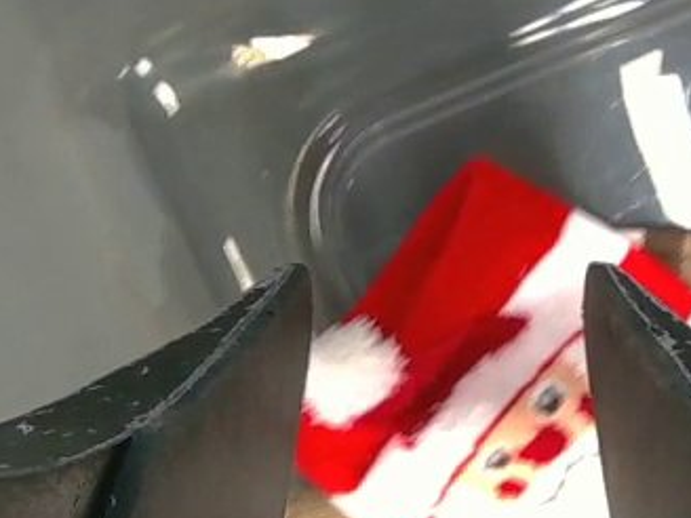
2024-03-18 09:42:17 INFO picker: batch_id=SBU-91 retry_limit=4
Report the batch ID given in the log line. SBU-91
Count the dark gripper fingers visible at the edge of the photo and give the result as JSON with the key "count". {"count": 2}
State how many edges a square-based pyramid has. eight edges
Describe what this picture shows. Two dark gripper fingers are above a red and white fabric item with a Santa face and a white pom-pom, lying in a shiny grey plastic container.
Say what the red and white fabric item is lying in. a grey plastic container
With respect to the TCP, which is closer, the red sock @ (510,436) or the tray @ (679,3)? The red sock
